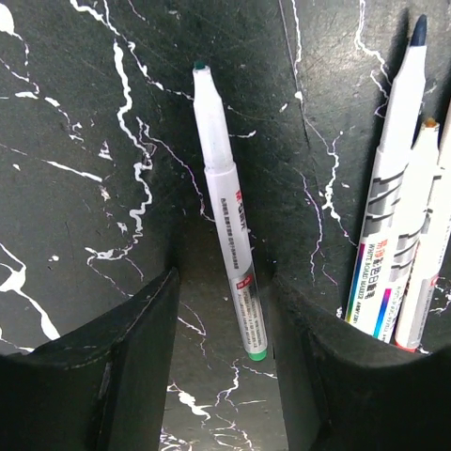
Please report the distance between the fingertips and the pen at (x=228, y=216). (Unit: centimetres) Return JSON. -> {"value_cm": 3.7}
